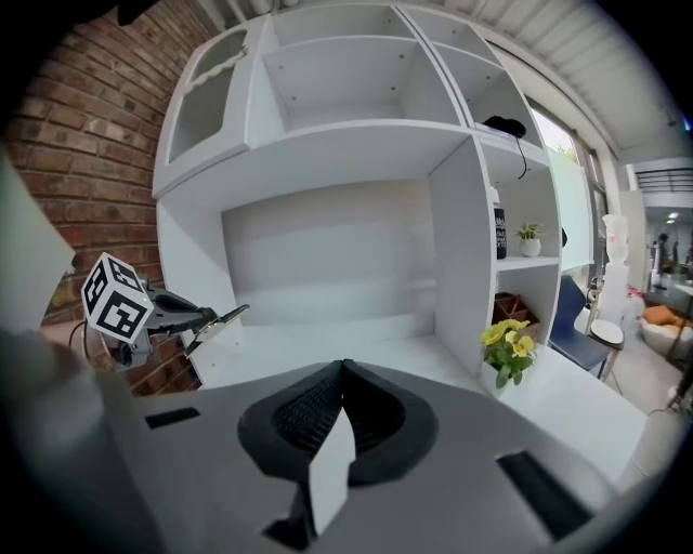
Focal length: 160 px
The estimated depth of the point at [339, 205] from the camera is 53.5 cm.
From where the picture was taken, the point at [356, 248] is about 55.9 cm away.
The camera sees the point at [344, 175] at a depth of 38.6 cm.
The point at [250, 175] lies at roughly 29.9 cm from the camera.
